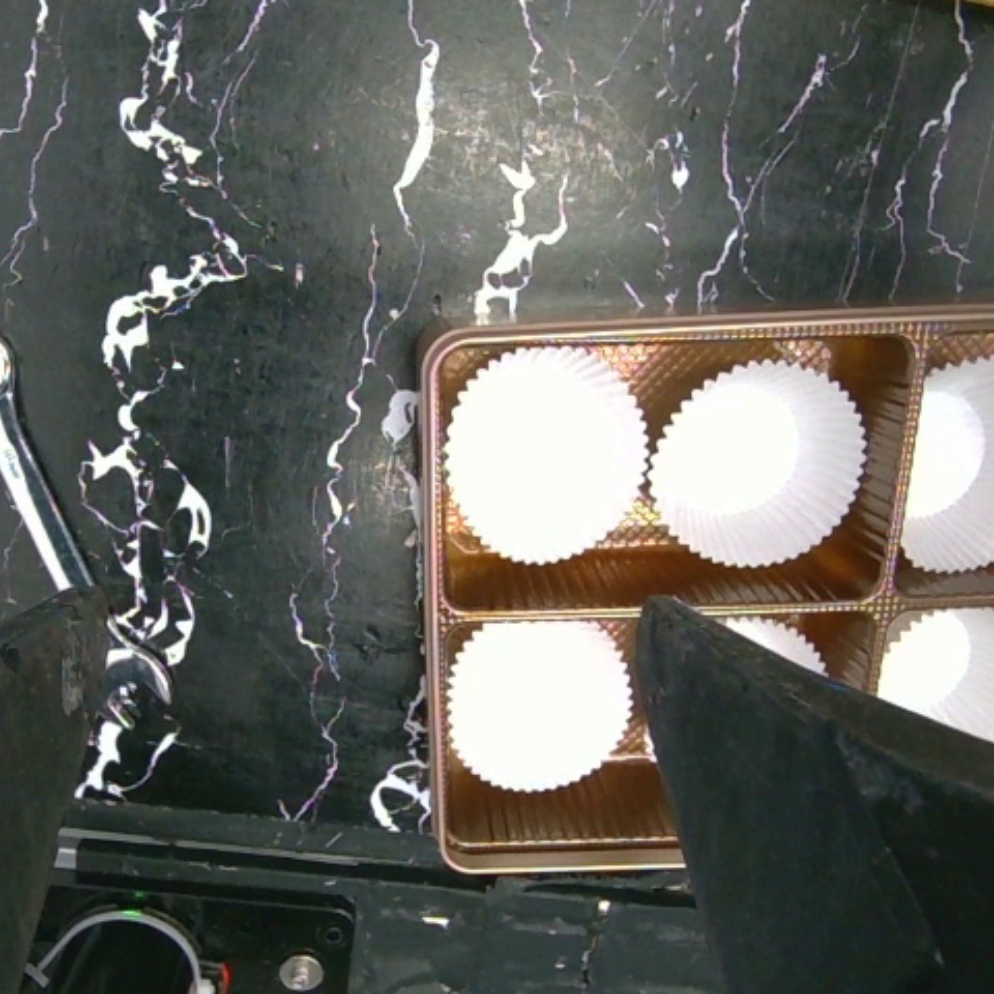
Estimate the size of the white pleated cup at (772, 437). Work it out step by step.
Actual span ~ 7.4 cm
Edge pixels: (711, 560), (807, 369)
Span in pixels = sqrt((807 - 711)**2 + (560 - 369)**2) = 214 px
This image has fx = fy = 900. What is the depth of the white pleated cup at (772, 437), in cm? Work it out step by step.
Distance from the camera = focal length * actual span / span in pixels = 900 * 7.4 / 214 = 31.1 cm
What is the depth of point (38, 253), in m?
0.323
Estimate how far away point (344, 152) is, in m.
0.314
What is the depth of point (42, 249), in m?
0.323
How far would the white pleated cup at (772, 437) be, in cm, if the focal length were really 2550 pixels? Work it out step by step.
Distance from the camera = focal length * actual span / span in pixels = 2550 * 7.4 / 214 = 88.2 cm
